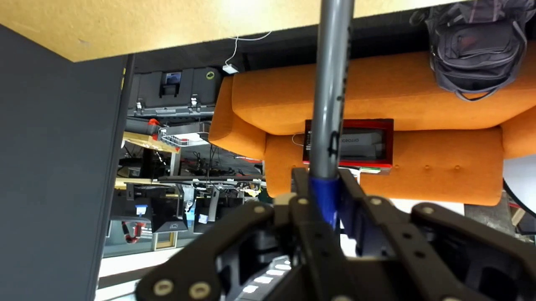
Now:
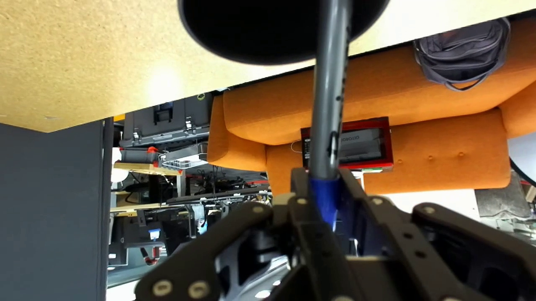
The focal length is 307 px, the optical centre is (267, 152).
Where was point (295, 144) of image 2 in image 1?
[296, 136]
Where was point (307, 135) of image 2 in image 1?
[309, 128]
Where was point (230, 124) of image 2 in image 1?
[237, 106]
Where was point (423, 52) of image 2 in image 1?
[440, 57]
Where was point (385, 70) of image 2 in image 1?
[398, 72]
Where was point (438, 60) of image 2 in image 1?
[453, 67]
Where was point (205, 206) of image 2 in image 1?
[196, 189]
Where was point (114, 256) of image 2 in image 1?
hidden
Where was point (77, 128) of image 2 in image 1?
[100, 66]
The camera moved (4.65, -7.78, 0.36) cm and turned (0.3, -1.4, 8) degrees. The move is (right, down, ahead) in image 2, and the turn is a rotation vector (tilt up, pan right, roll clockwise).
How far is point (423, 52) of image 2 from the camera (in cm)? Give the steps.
Match in image 1: (440, 57)
Lens distortion: small
With the camera's turn undone = (440, 57) rotated by (-0.3, 1.4, -8) degrees = (435, 34)
Parallax in y = 34 - 52 = -18 px
Pixels from centre = 34 - 152 = -118 px
Depth = (focal length * move down - pixels from centre * move ahead) / parallax = (307 * (-7.78) - (-118) * 0.36) / (-18) = (-2388.46 - (-42.48)) / (-18) = -2345.98 / (-18) = 130.3 cm
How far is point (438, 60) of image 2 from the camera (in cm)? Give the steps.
Match in image 1: (453, 67)
Lens distortion: small
With the camera's turn undone = (453, 67) rotated by (-0.3, 1.4, -8) degrees = (449, 42)
Parallax in y = 42 - 60 = -18 px
Pixels from centre = 42 - 152 = -110 px
Depth = (focal length * move down - pixels from centre * move ahead) / parallax = (307 * (-7.78) - (-110) * 0.36) / (-18) = (-2388.46 - (-39.6)) / (-18) = -2348.86 / (-18) = 130.5 cm
